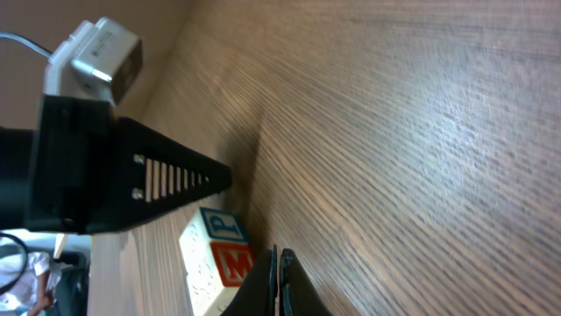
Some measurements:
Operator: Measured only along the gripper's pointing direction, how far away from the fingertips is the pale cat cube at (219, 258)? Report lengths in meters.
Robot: 0.047m
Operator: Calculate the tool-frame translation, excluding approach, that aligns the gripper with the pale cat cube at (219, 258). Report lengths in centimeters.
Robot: 3.2cm left; 4.4cm down
